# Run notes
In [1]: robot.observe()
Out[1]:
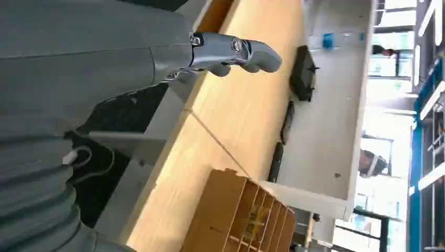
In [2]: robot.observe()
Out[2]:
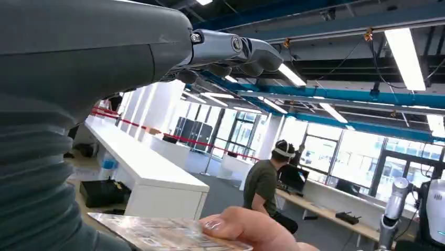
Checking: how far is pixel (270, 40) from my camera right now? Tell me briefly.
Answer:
Roughly 297.3 cm from the viewpoint.
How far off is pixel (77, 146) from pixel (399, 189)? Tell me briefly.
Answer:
approx 221.2 cm
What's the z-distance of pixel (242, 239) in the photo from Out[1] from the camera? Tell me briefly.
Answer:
About 38.7 cm from the camera.
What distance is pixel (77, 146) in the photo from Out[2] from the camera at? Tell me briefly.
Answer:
Around 151.4 cm.
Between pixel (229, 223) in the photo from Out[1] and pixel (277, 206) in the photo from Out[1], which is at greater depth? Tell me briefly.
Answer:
My answer is pixel (277, 206) in the photo from Out[1].
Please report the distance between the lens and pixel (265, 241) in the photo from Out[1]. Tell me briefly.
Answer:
It's roughly 44.8 cm from the lens.
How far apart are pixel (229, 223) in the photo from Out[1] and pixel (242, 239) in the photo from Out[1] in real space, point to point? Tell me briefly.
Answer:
I'd say 4.4 cm.
